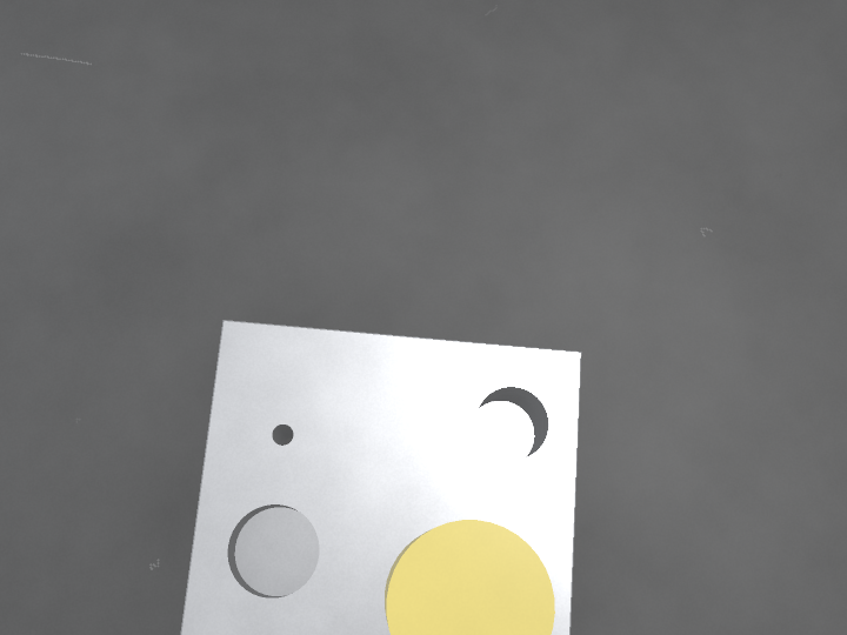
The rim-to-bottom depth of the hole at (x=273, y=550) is 0.017 meters.
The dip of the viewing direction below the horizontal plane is 76 deg.
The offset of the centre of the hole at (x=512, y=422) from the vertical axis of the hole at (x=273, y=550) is 0.092 meters.
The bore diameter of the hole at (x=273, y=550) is 0.031 meters.
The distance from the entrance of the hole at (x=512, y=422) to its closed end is 0.030 meters.
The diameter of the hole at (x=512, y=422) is 0.026 meters.
